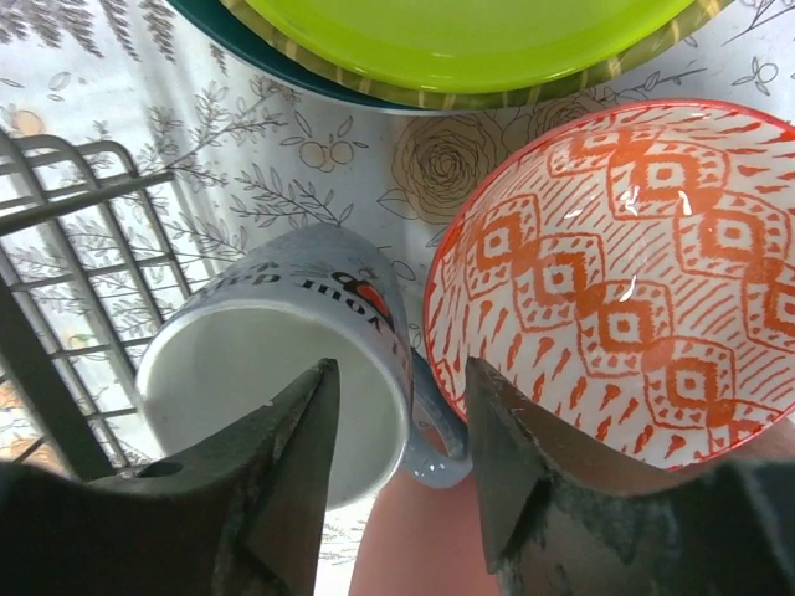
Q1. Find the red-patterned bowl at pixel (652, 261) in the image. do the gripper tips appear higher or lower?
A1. The gripper tips are lower in the image.

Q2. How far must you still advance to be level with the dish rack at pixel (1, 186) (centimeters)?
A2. Roughly 8.4 centimeters.

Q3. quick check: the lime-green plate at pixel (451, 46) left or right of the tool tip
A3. For the lime-green plate at pixel (451, 46), it's right.

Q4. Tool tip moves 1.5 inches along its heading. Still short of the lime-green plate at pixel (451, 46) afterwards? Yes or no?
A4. Yes.

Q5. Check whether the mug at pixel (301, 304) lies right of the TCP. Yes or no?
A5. No.

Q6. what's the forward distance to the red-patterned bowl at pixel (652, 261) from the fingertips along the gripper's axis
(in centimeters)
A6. About 4.9 centimeters along the axis.

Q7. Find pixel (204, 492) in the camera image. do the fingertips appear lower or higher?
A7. The fingertips are higher in the camera image.

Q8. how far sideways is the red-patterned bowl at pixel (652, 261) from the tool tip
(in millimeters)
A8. Something like 88 millimeters right.

